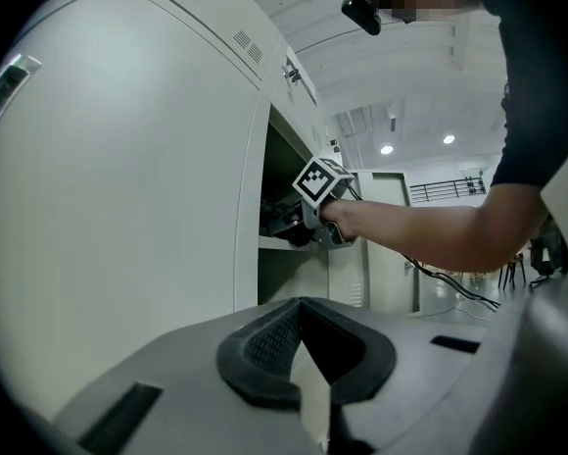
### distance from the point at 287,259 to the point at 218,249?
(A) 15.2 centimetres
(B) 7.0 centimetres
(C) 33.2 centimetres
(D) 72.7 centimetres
(C) 33.2 centimetres

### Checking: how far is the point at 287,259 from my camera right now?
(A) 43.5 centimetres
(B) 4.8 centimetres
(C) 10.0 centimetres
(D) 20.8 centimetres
(A) 43.5 centimetres

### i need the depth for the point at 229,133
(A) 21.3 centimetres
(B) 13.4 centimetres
(B) 13.4 centimetres

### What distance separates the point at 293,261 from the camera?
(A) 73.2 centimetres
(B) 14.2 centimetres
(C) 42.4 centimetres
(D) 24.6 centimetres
(C) 42.4 centimetres

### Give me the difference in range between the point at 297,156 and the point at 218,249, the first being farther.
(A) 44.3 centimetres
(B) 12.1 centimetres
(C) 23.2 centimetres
(C) 23.2 centimetres

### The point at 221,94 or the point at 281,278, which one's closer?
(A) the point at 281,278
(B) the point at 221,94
(B) the point at 221,94

